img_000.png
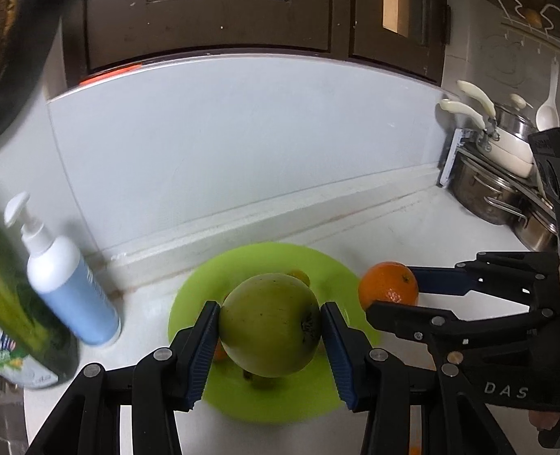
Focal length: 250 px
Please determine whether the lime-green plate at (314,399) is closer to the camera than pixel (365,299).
No
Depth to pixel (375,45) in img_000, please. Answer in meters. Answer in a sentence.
I'd estimate 0.341 meters.
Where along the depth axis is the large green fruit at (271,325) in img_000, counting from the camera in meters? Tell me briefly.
Maybe 0.091 meters.
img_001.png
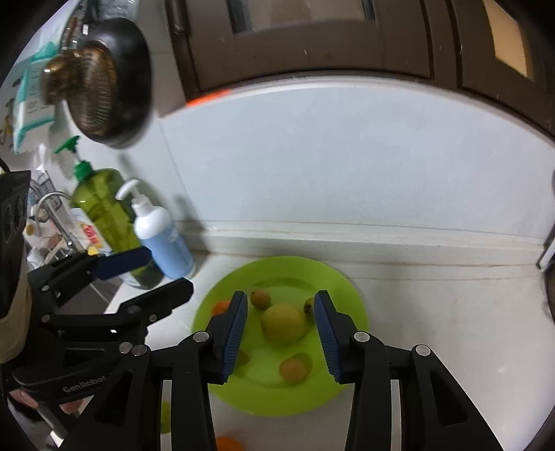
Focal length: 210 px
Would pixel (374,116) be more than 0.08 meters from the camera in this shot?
Yes
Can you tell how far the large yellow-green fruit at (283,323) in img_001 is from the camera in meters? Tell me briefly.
Roughly 0.213 meters from the viewpoint.
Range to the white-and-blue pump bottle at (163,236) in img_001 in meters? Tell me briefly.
Somewhere near 0.270 meters.
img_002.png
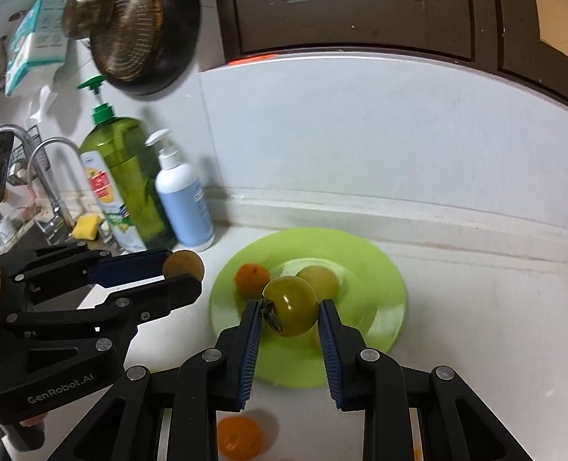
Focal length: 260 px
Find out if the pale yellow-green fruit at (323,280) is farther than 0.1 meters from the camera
Yes
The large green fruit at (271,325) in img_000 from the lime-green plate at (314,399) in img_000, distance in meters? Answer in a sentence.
I get 0.144 meters.
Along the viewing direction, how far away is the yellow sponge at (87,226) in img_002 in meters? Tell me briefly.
Maybe 0.473 meters.
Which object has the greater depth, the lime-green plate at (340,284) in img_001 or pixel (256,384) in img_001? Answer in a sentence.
The lime-green plate at (340,284) in img_001 is more distant.
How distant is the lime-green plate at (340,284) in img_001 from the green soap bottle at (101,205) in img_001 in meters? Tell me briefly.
Estimated: 0.354 meters.
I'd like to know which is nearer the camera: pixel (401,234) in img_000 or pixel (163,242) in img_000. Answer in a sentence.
Pixel (163,242) in img_000 is closer.
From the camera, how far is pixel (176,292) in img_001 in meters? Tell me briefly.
Close to 0.121 meters.
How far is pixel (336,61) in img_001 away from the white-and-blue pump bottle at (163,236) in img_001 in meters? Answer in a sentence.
It's about 0.332 meters.
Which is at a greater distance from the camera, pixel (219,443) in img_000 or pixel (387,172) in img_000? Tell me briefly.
Pixel (387,172) in img_000, I'd say.
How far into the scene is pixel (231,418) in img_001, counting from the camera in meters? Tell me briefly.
Approximately 0.172 meters.
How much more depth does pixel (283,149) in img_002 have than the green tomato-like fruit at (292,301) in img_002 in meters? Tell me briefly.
0.222 meters farther.
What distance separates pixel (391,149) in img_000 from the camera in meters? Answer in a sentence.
It's 0.415 meters away.
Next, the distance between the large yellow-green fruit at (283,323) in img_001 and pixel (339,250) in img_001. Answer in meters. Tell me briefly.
Best guess: 0.143 meters.
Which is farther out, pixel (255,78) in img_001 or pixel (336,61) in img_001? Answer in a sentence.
It's pixel (255,78) in img_001.
